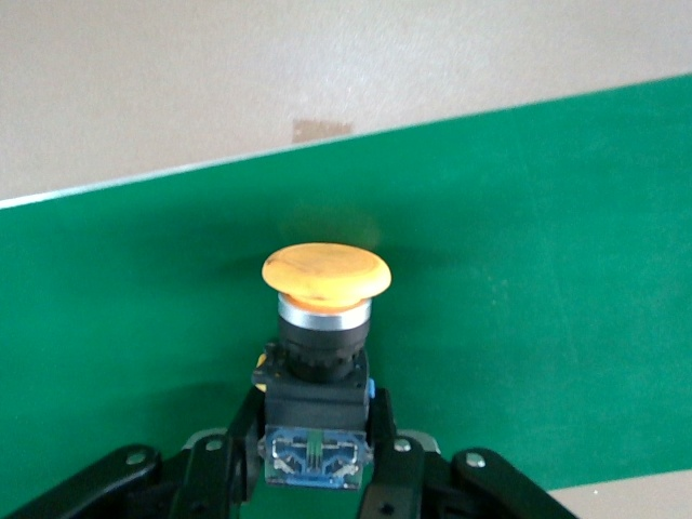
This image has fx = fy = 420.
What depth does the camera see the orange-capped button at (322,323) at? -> 4.9 inches.
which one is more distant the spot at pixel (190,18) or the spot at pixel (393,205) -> The spot at pixel (190,18).
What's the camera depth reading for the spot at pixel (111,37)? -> 7.5 inches.
